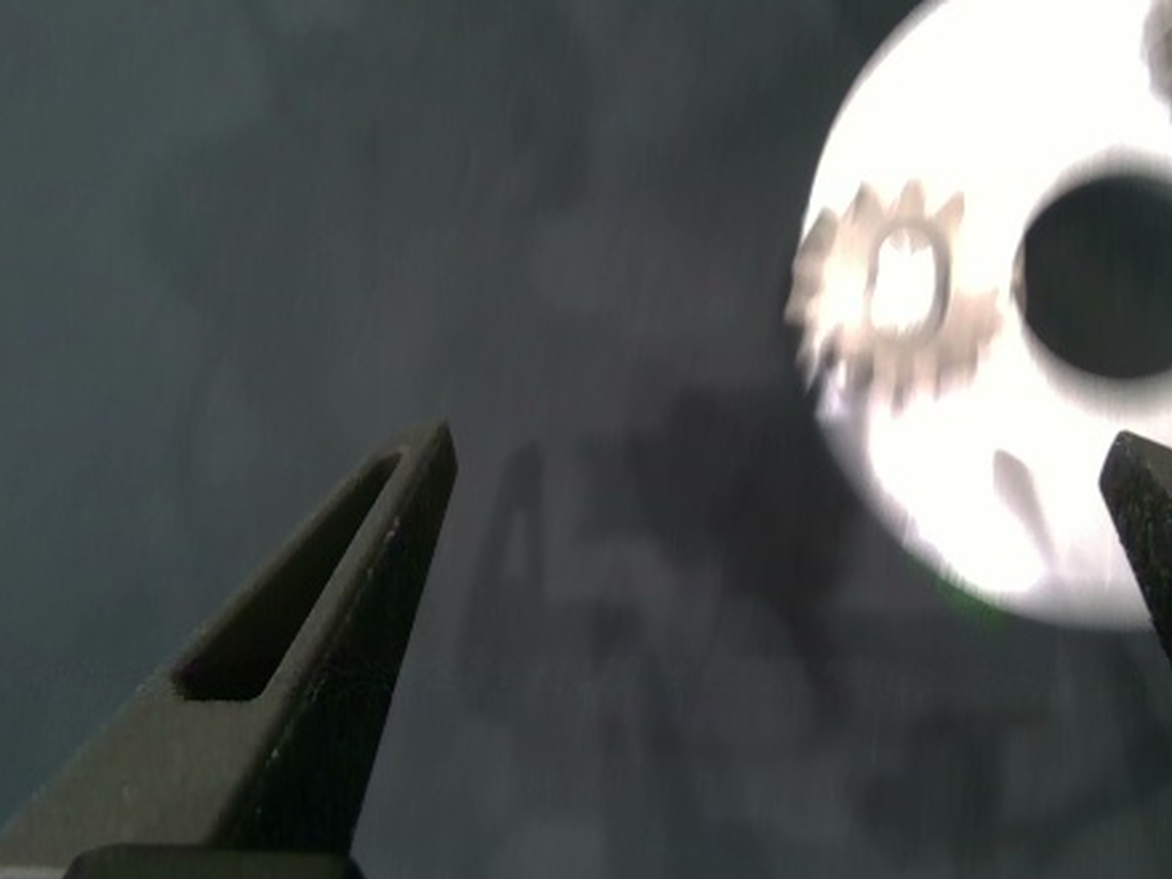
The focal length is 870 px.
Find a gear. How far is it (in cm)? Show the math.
Position in the image: (901, 331)
Endpoints: (856, 195), (915, 386)
Size in the image = √((915 - 856)² + (386 - 195)²) = 200 px
Actual size ≈ 4.1 cm
Depth = focal length · actual size / size in the image = 870 · 4.1 / 200 = 17.8 cm
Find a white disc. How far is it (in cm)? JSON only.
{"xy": [1008, 107], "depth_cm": 17.5}
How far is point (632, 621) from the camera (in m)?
0.188
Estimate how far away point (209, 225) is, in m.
0.181
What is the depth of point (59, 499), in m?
0.183
